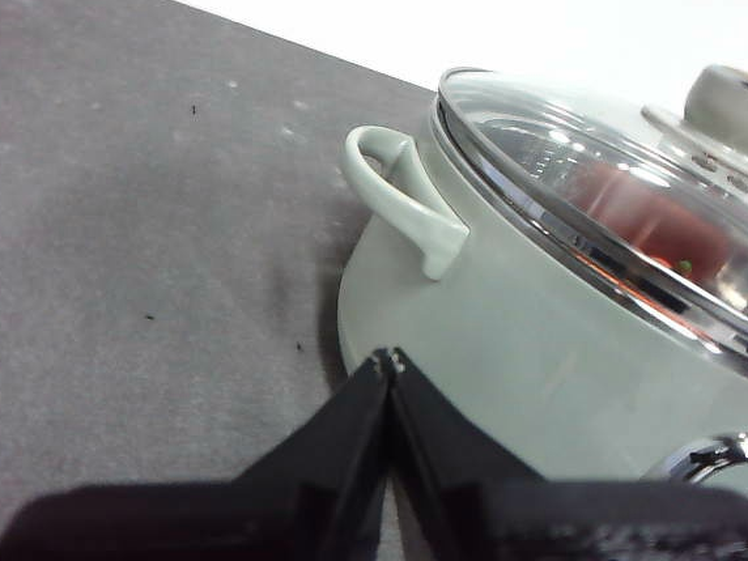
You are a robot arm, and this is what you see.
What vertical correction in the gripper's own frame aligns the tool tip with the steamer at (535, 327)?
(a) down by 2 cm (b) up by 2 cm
a
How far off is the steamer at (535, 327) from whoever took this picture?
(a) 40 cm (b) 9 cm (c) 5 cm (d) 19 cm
d
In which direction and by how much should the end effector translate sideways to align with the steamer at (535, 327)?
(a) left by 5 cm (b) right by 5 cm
b
